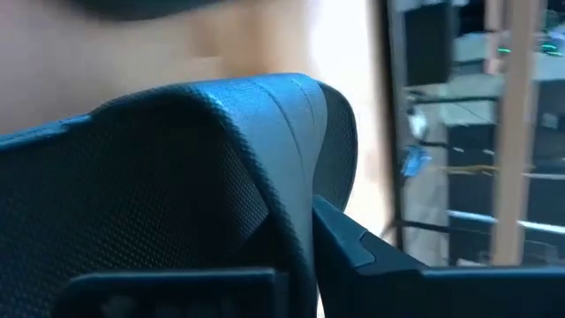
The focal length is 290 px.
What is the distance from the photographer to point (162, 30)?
5.65 inches

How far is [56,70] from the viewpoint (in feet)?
0.364

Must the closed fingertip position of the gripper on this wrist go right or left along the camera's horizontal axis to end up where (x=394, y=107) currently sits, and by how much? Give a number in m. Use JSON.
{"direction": "right", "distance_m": 0.143}

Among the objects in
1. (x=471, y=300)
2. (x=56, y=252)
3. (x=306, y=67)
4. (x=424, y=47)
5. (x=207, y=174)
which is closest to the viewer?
(x=471, y=300)

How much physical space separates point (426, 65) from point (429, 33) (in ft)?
0.764

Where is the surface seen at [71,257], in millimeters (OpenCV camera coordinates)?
(-56, 26, 77)

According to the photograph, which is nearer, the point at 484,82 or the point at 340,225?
the point at 340,225

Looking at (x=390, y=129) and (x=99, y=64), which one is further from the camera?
(x=390, y=129)

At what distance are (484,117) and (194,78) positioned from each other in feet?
10.650

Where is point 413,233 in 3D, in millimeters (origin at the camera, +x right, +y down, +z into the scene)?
(208, 116, 448)

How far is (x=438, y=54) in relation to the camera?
6.920 feet

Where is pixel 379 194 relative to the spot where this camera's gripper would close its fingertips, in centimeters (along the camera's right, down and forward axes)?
(12.3, 3.0, 28.2)

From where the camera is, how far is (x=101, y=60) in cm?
12.3

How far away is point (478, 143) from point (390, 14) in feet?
9.818

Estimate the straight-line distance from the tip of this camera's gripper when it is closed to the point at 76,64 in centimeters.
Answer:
11.0

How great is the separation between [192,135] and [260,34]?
0.130 metres

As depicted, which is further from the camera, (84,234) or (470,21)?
(470,21)

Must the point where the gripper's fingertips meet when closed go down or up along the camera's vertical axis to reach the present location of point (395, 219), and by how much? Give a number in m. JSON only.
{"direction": "down", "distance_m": 0.072}

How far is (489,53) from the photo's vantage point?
90.22 inches

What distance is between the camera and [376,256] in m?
0.062

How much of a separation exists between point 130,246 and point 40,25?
0.091 m

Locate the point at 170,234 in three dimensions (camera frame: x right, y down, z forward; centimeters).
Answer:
(-3.7, 2.5, 9.6)

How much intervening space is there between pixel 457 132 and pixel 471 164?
1.131 feet

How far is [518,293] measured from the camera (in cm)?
3.5

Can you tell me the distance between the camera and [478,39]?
7.807 feet

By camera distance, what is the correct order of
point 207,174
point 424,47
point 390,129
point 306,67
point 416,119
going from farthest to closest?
1. point 416,119
2. point 424,47
3. point 390,129
4. point 306,67
5. point 207,174

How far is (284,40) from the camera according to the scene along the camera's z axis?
218mm
